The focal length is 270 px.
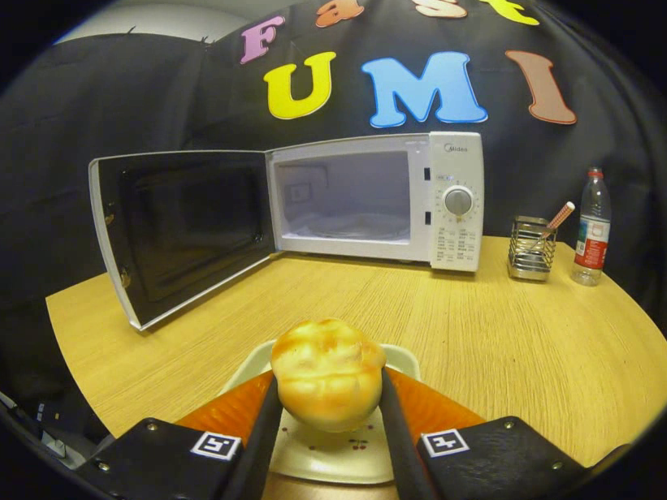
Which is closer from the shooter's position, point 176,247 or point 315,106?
point 176,247

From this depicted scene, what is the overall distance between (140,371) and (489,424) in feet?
1.013

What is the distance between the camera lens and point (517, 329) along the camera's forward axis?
0.794 ft

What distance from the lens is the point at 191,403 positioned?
16.9 cm

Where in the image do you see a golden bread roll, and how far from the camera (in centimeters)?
[328,373], 11.1 centimeters

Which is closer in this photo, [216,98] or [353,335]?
[353,335]

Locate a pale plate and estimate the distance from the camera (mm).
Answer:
(333, 456), 118 mm

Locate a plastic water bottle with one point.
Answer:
(593, 229)

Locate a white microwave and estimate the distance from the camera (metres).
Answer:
[454, 200], 0.345 metres

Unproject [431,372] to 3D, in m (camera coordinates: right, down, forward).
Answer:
(0.091, 0.128, 0.207)

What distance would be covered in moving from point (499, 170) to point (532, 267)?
1.181ft

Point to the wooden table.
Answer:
[503,330]

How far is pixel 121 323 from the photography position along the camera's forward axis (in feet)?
0.949

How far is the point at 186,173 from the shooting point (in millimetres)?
299

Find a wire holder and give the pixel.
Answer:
[530, 247]

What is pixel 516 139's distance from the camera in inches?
19.81

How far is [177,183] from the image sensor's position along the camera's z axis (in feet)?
0.954

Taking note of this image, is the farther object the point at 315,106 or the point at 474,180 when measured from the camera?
the point at 315,106

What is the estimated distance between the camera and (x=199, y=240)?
1.160 feet

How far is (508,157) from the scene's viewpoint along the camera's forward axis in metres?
0.535

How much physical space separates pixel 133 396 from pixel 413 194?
47.9 centimetres

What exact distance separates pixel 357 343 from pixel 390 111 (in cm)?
73.7

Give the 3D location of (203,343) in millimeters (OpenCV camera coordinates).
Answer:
(-148, 120, 259)
